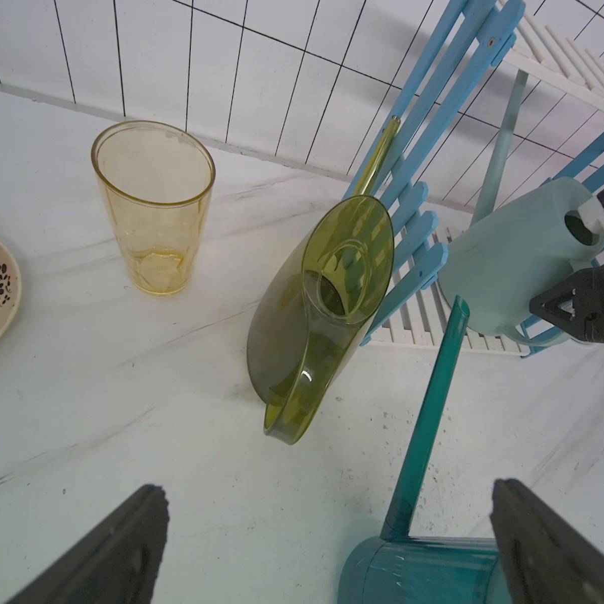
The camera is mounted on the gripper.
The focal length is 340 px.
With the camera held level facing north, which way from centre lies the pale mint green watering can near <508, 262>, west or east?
east
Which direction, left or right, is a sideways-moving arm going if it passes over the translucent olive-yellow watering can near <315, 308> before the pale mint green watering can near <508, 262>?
right
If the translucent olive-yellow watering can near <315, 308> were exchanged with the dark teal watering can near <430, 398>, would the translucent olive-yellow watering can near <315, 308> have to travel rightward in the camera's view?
yes
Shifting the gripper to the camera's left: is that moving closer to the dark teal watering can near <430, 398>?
no
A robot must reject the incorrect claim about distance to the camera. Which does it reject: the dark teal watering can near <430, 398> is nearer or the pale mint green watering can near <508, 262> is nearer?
the pale mint green watering can is nearer
